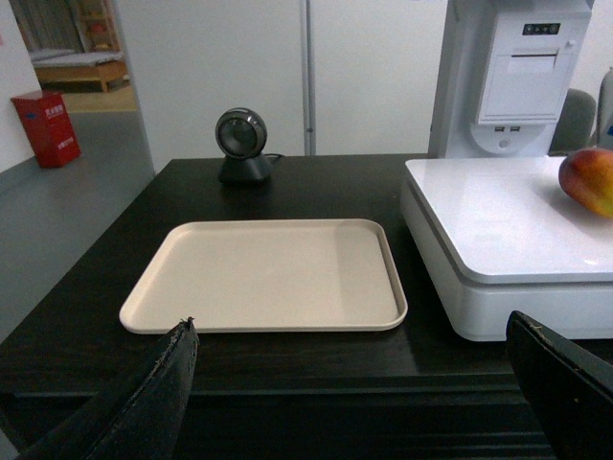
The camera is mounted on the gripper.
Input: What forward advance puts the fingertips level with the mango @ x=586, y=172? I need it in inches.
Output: 11.7 in
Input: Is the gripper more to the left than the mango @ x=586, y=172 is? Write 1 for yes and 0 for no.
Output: 1
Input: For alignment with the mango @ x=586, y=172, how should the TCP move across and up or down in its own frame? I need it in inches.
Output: right 10.8 in, then down 2.8 in
